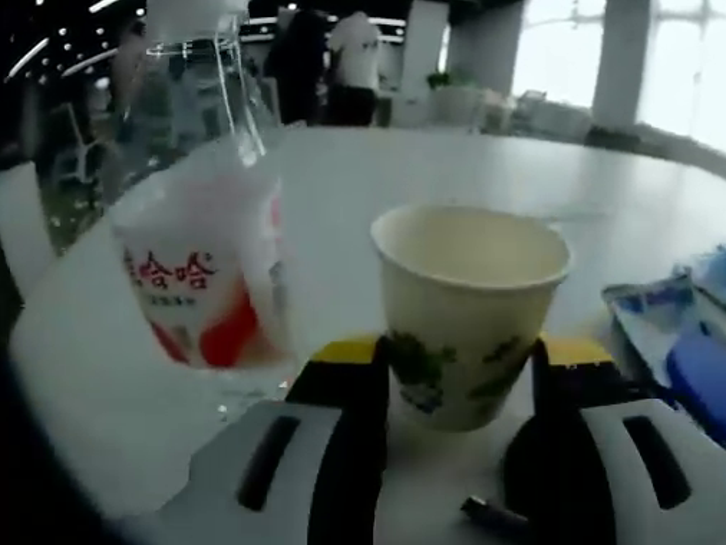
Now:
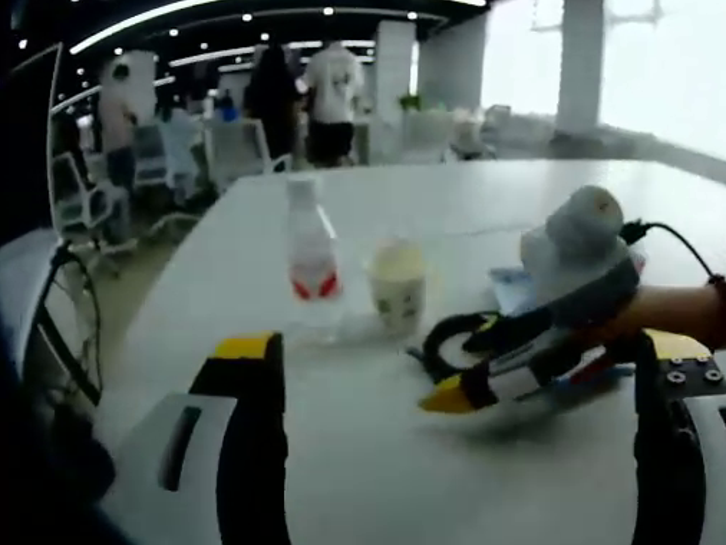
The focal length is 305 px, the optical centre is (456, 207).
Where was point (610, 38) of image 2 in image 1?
[654, 34]
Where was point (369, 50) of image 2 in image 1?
[399, 30]
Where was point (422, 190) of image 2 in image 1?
[460, 158]
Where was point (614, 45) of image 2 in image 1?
[659, 41]
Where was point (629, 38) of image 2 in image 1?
[674, 36]
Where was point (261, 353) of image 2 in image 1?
on the gripper
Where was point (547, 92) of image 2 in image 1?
[583, 84]
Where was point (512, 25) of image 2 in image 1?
[551, 12]
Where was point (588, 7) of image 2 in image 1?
[632, 2]
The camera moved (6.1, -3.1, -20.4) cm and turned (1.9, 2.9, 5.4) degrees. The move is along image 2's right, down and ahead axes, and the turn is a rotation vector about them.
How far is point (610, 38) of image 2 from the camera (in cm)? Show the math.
Same point in image 1: (654, 34)
Lens distortion: too large to triangulate
Depth by eye ≈ 233.3 cm
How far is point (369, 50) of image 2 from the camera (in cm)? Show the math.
Same point in image 1: (399, 30)
Lens distortion: too large to triangulate
Depth by eye ≈ 549.8 cm
